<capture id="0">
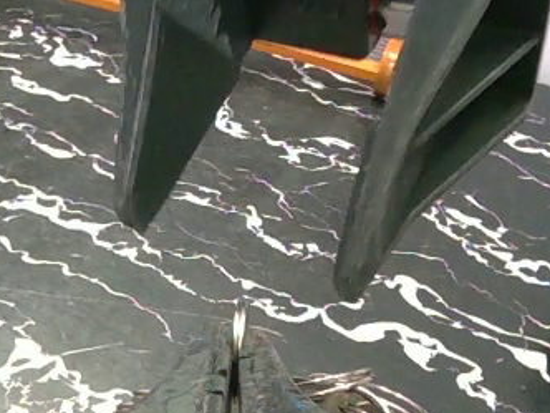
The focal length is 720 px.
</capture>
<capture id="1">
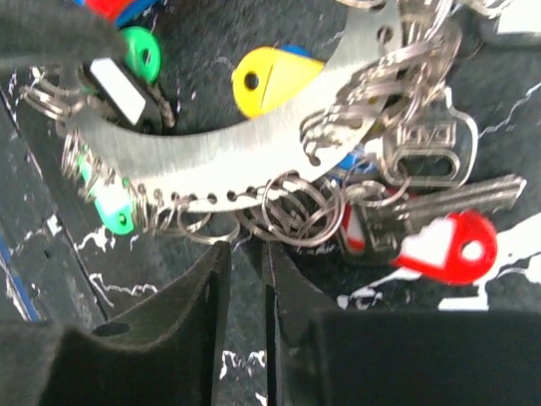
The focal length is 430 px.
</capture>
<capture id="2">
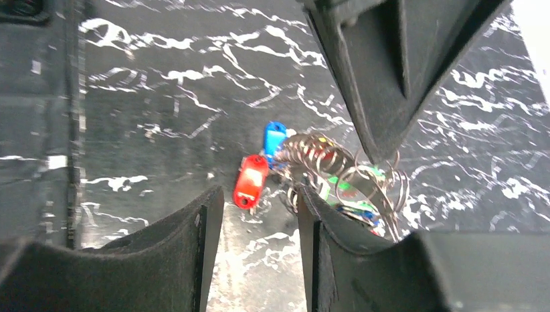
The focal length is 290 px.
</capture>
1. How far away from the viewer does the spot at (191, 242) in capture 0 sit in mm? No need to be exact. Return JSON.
{"estimate_mm": 412}
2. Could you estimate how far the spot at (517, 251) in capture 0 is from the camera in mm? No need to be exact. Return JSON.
{"estimate_mm": 453}
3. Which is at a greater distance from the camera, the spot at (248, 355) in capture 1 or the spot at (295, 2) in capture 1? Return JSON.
{"estimate": "spot at (248, 355) in capture 1"}
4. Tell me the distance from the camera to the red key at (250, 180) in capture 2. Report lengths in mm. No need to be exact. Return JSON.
{"estimate_mm": 246}
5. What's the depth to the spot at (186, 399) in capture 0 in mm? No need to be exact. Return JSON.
{"estimate_mm": 98}
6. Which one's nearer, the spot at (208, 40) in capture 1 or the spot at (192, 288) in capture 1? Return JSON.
{"estimate": "spot at (192, 288) in capture 1"}
